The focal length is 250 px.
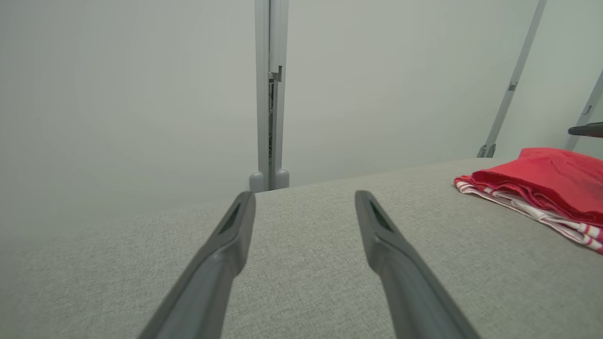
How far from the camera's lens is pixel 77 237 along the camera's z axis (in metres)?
0.25

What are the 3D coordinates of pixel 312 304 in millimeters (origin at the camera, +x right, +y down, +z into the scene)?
(8, 97, 174)

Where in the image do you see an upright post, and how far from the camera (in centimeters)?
[270,87], 61.0 centimeters

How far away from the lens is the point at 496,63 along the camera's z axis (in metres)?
0.90

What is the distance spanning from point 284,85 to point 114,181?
1.419ft

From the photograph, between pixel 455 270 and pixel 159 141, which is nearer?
pixel 455 270

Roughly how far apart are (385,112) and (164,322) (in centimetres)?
79.8

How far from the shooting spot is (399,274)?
0.07 meters

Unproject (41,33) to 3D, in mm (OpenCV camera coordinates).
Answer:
(-427, -225, 403)

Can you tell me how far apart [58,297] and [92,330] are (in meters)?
0.05

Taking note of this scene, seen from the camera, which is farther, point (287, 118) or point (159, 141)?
point (287, 118)

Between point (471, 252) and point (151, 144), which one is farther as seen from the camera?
point (151, 144)

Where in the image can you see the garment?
[552,185]

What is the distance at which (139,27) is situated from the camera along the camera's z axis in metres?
0.46

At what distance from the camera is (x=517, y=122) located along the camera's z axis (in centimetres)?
106.5

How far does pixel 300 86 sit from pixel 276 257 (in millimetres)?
495

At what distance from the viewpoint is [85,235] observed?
0.825ft

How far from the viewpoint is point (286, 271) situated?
202 millimetres

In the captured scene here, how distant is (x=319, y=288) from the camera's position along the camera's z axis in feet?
0.61
